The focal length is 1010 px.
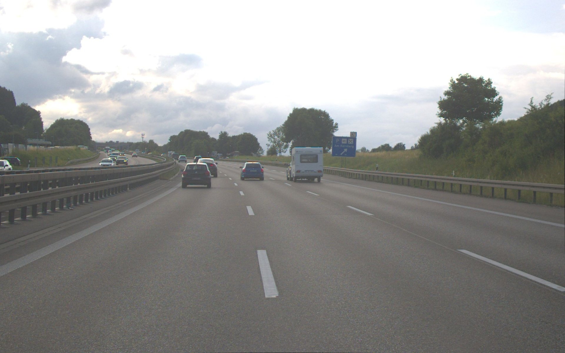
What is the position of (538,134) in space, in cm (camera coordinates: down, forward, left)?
(-224, 5982, -1533)

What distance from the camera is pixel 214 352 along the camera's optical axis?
795cm

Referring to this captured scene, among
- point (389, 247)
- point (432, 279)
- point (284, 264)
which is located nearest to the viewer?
point (432, 279)

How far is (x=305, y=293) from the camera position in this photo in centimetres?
1159

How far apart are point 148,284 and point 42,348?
430cm

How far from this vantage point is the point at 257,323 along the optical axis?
9476mm

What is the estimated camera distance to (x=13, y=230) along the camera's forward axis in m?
20.7

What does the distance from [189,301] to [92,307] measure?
3.48ft

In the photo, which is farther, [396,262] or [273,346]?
[396,262]

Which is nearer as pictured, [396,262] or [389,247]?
[396,262]

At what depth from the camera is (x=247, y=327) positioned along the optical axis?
921 centimetres

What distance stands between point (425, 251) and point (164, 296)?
6.97 m

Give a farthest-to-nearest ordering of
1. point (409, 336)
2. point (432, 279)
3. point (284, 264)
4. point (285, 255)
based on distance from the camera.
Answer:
point (285, 255), point (284, 264), point (432, 279), point (409, 336)

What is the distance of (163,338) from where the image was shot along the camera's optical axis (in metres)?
8.63

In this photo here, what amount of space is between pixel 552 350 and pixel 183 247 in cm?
1001

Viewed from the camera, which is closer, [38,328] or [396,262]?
[38,328]

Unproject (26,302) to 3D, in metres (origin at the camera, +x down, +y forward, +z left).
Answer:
(1.37, 10.70, 2.69)

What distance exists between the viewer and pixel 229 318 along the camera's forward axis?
972 cm

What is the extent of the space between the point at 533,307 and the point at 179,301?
376 cm

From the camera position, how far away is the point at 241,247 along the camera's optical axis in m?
17.5

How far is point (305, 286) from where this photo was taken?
39.8 feet

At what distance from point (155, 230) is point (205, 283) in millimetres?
9313

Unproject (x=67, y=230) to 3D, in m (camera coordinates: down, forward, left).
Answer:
(1.21, 21.49, 4.55)
